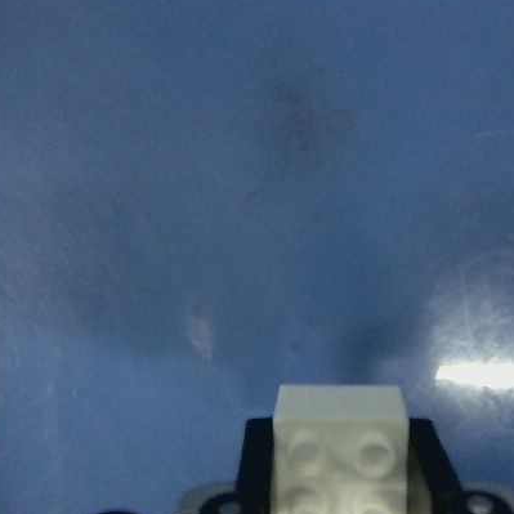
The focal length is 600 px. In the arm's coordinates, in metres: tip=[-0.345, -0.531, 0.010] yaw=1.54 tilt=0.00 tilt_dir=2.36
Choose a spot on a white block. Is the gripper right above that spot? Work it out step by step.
White block: pixel (340, 460)
Where the gripper would land: (344, 449)
Error right in the picture ≈ -0.002 m
Error up in the picture ≈ 0.007 m
Picture right, in the arm's axes = (cos(yaw), sin(yaw)) = (cos(1.54), sin(1.54)) = (0.031, 1.000)
Picture up, in the arm's axes = (-sin(yaw), cos(yaw)) = (-1.000, 0.031)
Move = error right × picture right + error up × picture up = -0.002 × (0.031, 1.000) + 0.007 × (-1.000, 0.031) = (-0.007, -0.002) m
Goal = tip + move = (-0.345, -0.531) + (-0.007, -0.002) = (-0.352, -0.533) m
Length of the move = √((-0.007)² + (-0.002)²) = 0.007 m
Lined up (within 0.02 m)? 0.007 < 0.02, so yes
